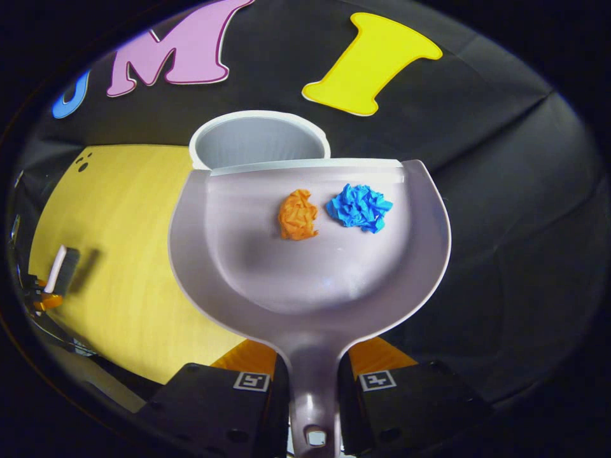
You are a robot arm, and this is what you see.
**Question:** Depth estimate for the orange paper ball at (296, 215), please.
A. 16.5 cm
B. 9.2 cm
C. 5.2 cm
D. 2.9 cm
**Answer:** A.

**Question:** Estimate how far from the lens the pale dustpan at (259, 254) is.
A. 16.8 cm
B. 36.7 cm
**Answer:** A.

**Question:** What distance is the blue paper ball at (359, 207) from the camera at?
A. 77.4 cm
B. 16.4 cm
C. 35.6 cm
D. 7.5 cm
**Answer:** B.

**Question:** Depth reading at the surface at (307, 316)?
A. 14.1 cm
B. 6.5 cm
C. 3.0 cm
**Answer:** A.

**Question:** Is the surface at (391, 376) set back farther from the camera than the surface at (300, 237)?
A. No
B. Yes
**Answer:** A.

**Question:** Identify the one closer to the camera: the surface at (320, 385) or the surface at (404, 294).
A. the surface at (320, 385)
B. the surface at (404, 294)
**Answer:** A.

**Question:** How far is the surface at (404, 294) to the pale dustpan at (259, 254)?
A. 12.1 cm
B. 3.8 cm
C. 2.1 cm
D. 6.7 cm
**Answer:** A.

**Question:** Distance of the surface at (275, 285) from the lens?
A. 31.2 cm
B. 15.8 cm
C. 61.8 cm
D. 8.0 cm
**Answer:** B.

